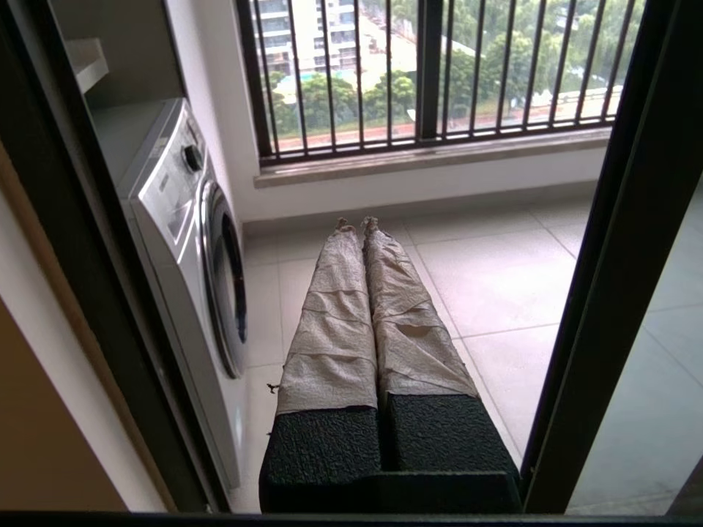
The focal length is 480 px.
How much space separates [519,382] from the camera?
148.9 cm

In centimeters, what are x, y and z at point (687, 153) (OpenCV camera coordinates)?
(31.5, -10.3, 45.9)

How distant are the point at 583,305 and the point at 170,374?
487 millimetres

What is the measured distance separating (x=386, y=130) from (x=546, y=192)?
0.83 metres

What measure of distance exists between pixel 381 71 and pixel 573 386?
1.80 meters

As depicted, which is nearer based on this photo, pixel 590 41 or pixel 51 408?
pixel 51 408

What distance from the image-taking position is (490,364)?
5.057 ft

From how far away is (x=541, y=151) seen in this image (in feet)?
7.47

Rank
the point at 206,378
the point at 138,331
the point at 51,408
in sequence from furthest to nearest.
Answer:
the point at 206,378
the point at 138,331
the point at 51,408

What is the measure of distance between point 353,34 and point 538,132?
1.07 m

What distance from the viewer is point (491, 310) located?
5.676 feet

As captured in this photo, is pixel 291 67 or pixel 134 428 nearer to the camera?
pixel 134 428

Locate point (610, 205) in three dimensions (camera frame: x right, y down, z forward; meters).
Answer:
(0.268, -0.060, 0.504)

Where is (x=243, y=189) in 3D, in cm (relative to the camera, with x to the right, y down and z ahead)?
(-49.0, -33.4, 212.3)

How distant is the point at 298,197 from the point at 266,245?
27.7 centimetres

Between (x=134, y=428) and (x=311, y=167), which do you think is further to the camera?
(x=311, y=167)

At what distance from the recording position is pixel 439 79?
2180mm

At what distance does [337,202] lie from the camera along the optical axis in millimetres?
2235

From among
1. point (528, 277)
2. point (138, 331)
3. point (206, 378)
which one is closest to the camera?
point (138, 331)

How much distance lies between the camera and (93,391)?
384mm

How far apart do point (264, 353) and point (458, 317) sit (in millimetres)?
694

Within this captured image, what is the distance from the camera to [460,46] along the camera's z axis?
6.925ft

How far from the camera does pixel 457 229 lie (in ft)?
6.96
